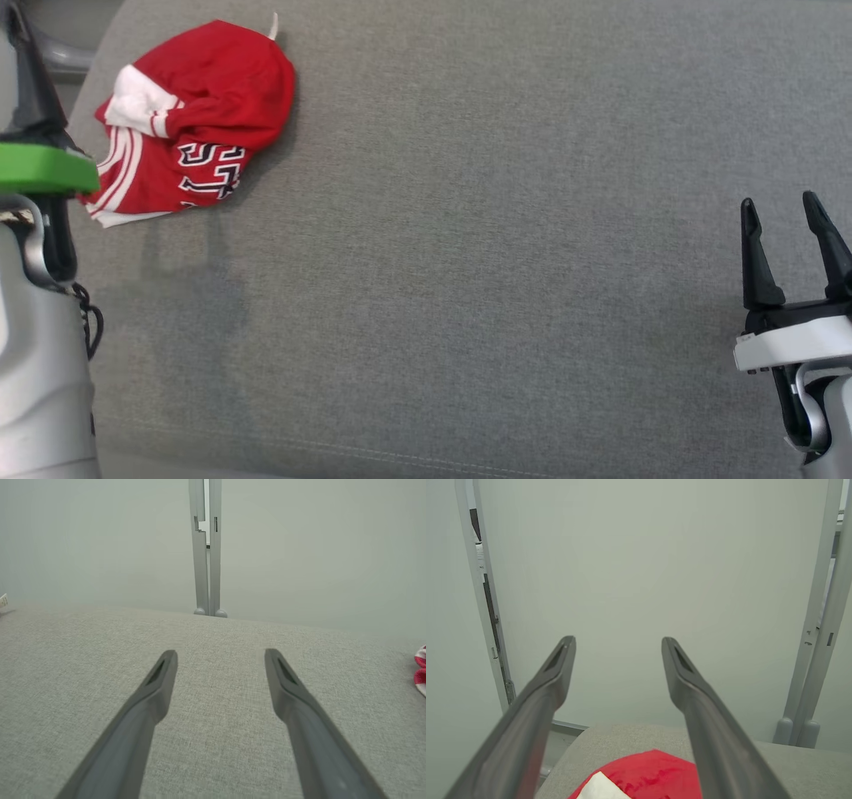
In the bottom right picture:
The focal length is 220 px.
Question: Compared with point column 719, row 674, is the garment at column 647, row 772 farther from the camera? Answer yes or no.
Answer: No

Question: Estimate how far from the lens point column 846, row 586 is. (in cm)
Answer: It's about 53.9 centimetres away.

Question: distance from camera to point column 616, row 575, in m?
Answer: It's 0.629 metres away.

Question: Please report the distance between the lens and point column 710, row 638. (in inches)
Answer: Close to 25.0 inches.

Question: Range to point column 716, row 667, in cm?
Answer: 65.9 centimetres or so.

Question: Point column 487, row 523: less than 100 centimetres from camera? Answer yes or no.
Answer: Yes

